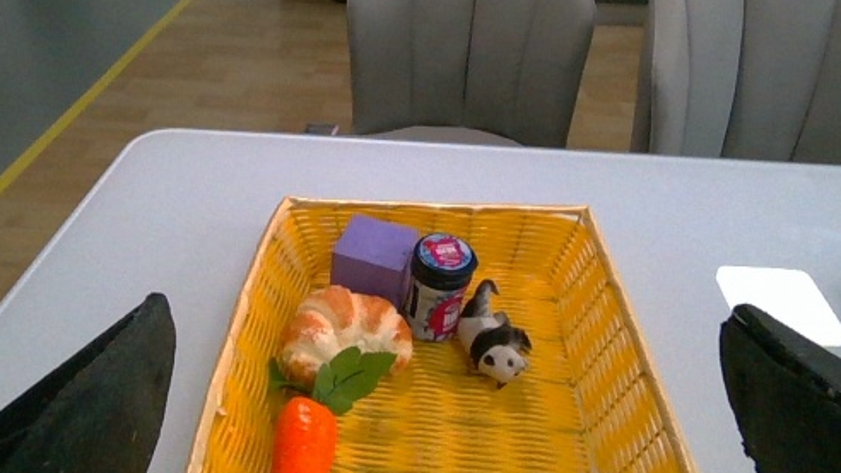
Prompt: Would the hand remain short of the yellow flat basket at pixel column 585, row 410 following a 600 mm forward move along its axis?
Response: no

Prompt: Work out how much the end effector should move sideways and vertically to point at the yellow flat basket at pixel column 585, row 410. A rough figure will do.
Response: 140 mm to the right, then 318 mm down

